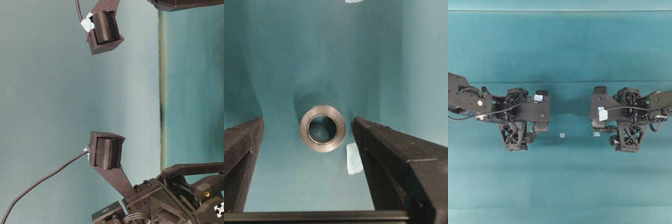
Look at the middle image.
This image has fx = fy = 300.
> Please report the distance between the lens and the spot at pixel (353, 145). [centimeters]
It's 17 cm away.
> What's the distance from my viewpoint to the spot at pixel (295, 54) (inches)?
About 6 in.
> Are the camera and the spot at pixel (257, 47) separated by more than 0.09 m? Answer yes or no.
Yes.
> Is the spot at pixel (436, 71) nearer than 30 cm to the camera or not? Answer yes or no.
Yes.
